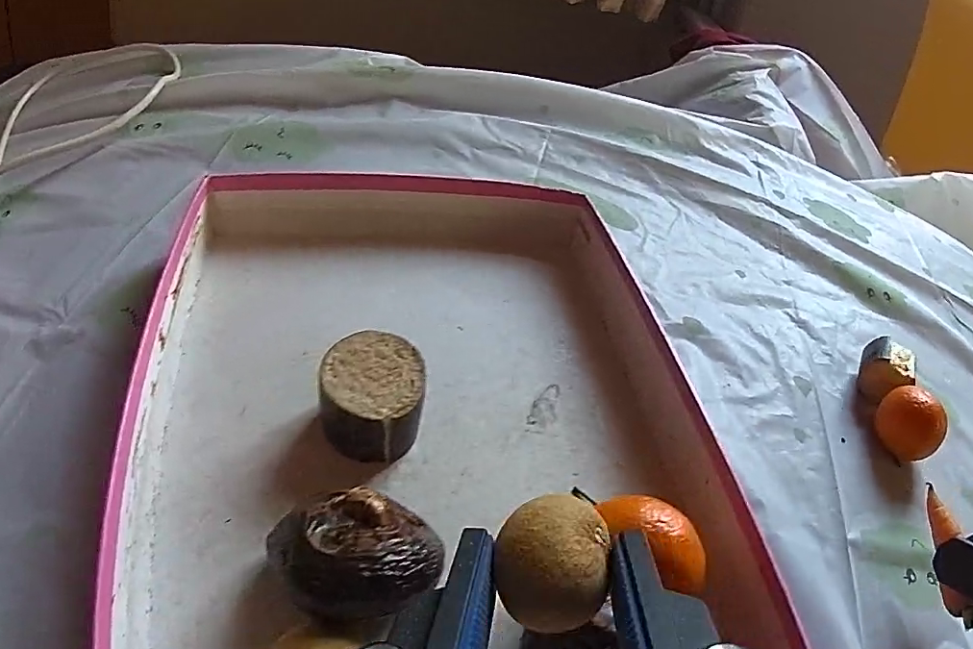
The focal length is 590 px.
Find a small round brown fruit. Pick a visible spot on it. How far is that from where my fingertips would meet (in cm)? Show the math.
Where the fingertips would meet: pixel (550, 543), depth ≈ 13.1 cm
Small round brown fruit: pixel (551, 548), depth ≈ 11.3 cm
Forward = object depth - fingertip depth = 11.3 - 13.1 = -1.8 cm
Right of the fingertips ≈ 0.0 cm
Down from the fingertips ≈ -0.4 cm
Distance = √(forward² + right² + down²) = √((-1.8)² + 0.0² + (-0.4)²) = 1.8 cm
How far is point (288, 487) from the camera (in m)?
0.17
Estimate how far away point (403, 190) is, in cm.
25.9
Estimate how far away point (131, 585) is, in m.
0.13
